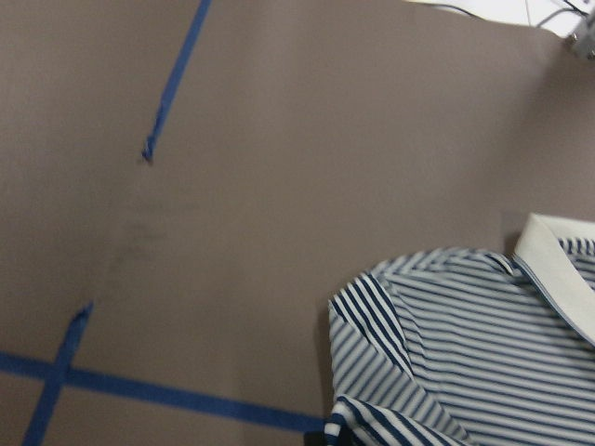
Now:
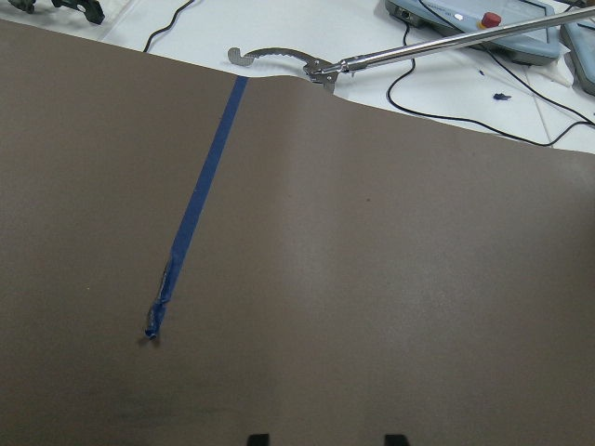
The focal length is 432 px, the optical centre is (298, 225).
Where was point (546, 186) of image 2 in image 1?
[493, 54]
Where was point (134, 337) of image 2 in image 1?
[133, 158]
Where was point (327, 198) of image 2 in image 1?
[291, 62]
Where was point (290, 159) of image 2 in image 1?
[261, 30]
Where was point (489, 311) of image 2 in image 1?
[418, 149]
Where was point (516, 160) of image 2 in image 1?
[470, 32]
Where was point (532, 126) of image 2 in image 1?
[515, 12]
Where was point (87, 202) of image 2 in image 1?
[93, 63]
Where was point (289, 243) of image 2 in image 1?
[256, 97]
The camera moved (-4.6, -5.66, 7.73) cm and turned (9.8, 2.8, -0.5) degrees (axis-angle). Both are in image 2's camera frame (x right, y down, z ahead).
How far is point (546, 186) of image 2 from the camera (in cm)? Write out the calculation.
Same point in image 1: (493, 54)
Lens distortion: small
With the camera's turn undone = (493, 54) rotated by (-9.8, -2.8, 0.5) degrees = (460, 139)
Shift in x = 460 - 546 = -86 px
Pixels from centre = 460 - 298 = 162 px
Depth = (focal length * move right - pixels from centre * move ahead) / shift = (432 * (-4.6) - 162 * 7.73) / (-86) = (-1987.2 - 1252.26) / (-86) = -3239.46 / (-86) = 37.7 cm
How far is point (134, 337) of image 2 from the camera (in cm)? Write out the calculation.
Same point in image 1: (133, 158)
Lens distortion: small
With the camera's turn undone = (133, 158) rotated by (-9.8, -2.8, 0.5) degrees = (111, 230)
Shift in y = 230 - 337 = -107 px
Pixels from centre = 230 - 225 = 5 px
Depth = (focal length * move down - pixels from centre * move ahead) / shift = (432 * (-5.66) - 5 * 7.73) / (-107) = (-2445.12 - 38.65) / (-107) = -2483.77 / (-107) = 23.2 cm
